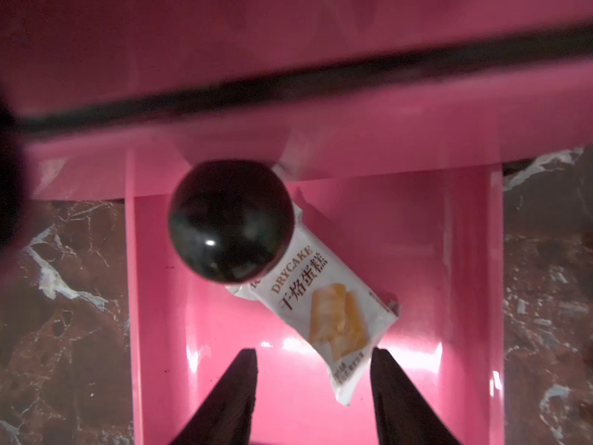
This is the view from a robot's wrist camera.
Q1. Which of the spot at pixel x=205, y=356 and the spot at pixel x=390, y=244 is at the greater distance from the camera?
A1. spot at pixel x=205, y=356

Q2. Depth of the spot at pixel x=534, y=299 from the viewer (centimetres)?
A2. 12.5

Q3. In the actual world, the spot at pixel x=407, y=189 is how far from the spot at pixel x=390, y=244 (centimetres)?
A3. 3.0

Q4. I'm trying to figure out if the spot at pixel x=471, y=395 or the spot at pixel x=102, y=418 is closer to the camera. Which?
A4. spot at pixel x=471, y=395

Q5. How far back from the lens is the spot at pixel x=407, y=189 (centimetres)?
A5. 13.5

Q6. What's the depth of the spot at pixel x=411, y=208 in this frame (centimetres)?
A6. 13.4

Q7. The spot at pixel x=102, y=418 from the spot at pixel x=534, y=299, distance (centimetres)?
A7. 29.5

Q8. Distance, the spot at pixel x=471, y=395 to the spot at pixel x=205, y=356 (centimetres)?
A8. 15.3

